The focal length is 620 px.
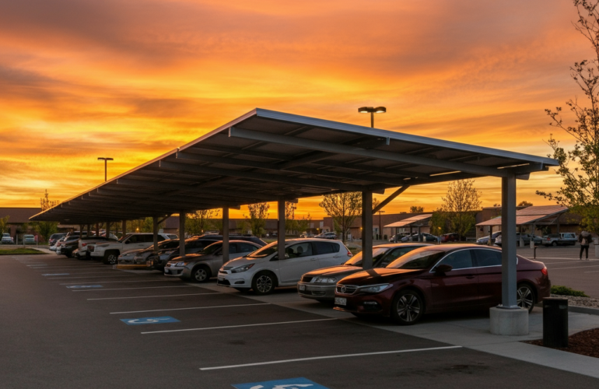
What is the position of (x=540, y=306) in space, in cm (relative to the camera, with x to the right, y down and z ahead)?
(568, 265, 1470)

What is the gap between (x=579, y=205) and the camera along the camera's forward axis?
41.4 feet

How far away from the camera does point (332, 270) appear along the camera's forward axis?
15.4 m

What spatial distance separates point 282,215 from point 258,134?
957cm

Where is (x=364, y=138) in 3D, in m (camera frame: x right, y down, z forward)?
(1.17, -1.00, 11.19)

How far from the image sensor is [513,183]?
39.7ft

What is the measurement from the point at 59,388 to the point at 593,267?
97.9ft

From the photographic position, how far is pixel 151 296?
59.7 ft

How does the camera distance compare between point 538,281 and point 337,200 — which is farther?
point 337,200

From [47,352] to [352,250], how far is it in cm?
3693

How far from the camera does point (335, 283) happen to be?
1472 cm

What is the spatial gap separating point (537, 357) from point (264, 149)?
648 cm

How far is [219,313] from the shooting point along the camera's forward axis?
14320mm

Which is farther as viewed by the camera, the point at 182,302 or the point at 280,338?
the point at 182,302

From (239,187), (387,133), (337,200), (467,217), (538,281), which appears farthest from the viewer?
(467,217)

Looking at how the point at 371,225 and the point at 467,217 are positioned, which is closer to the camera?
the point at 371,225

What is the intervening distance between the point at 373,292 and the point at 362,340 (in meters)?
1.61

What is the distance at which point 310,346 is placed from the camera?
33.3ft

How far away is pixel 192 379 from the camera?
7.83 m

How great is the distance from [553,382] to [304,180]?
9449 mm

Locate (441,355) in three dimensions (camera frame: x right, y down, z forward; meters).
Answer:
(2.14, 2.43, 9.38)

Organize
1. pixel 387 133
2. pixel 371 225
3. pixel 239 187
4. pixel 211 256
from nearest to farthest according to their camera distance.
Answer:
pixel 387 133, pixel 371 225, pixel 239 187, pixel 211 256

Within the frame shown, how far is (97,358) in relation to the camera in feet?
29.9
